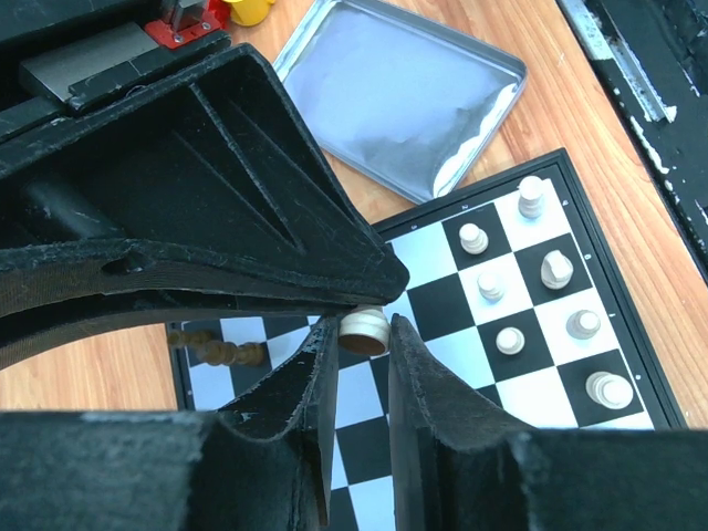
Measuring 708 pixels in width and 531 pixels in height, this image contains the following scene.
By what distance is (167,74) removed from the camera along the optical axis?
0.109m

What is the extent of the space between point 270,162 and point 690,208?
26.5 centimetres

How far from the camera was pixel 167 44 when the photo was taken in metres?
0.110

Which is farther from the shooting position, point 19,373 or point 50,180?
point 19,373

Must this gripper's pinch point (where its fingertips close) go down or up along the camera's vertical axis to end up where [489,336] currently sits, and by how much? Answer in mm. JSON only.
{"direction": "down", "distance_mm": 24}

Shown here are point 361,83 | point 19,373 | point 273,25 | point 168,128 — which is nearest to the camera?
point 168,128

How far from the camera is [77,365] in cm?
43.8

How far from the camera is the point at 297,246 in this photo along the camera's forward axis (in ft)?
0.410

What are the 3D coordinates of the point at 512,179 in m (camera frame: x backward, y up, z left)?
(-0.298, 0.054, -0.100)

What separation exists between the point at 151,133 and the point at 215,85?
0.067ft

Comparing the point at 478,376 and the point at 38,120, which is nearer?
the point at 38,120

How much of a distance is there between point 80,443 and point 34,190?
0.071 m

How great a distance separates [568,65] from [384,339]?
27.6cm

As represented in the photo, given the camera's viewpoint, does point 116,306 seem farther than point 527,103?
No

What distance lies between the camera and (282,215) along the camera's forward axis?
0.123 meters

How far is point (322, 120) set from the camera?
38.3 centimetres

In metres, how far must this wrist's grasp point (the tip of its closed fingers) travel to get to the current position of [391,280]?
0.018

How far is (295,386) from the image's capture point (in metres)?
0.090

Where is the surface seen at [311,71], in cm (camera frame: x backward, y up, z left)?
(-39.9, 16.1, 3.5)

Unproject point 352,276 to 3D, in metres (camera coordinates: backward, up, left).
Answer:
(-0.133, -0.003, 0.000)

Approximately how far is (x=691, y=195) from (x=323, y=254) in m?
0.258

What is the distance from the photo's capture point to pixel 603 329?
0.262 m

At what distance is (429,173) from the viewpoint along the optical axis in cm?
33.9

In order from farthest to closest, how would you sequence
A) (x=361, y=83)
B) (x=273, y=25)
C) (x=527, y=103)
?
(x=273, y=25), (x=361, y=83), (x=527, y=103)

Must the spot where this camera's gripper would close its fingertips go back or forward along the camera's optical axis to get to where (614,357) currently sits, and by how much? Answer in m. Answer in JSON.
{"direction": "forward", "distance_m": 0.108}

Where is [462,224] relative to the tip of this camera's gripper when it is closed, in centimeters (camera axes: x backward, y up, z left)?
(-15.5, 4.5, -6.6)
